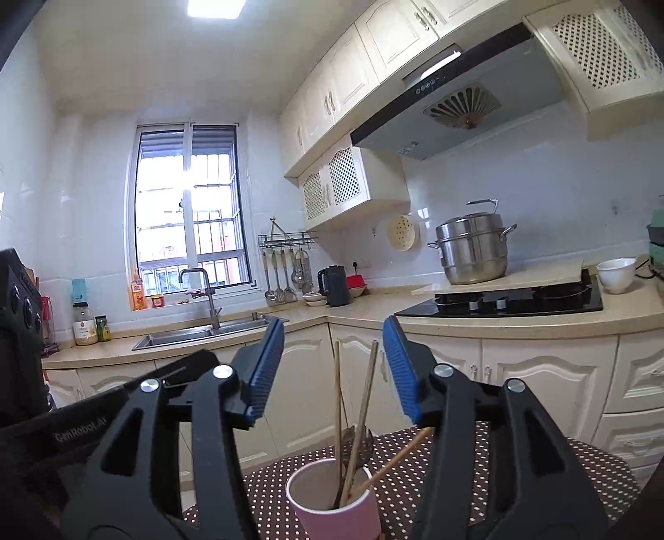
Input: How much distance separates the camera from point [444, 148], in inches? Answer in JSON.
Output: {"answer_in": 45.9}
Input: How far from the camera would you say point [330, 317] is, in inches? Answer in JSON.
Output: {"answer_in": 48.2}
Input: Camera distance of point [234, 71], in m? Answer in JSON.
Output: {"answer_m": 1.255}
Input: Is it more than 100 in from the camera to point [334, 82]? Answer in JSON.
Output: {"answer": false}
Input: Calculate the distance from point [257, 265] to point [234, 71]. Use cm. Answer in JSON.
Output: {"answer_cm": 135.5}
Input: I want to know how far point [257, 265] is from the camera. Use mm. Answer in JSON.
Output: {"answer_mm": 1728}
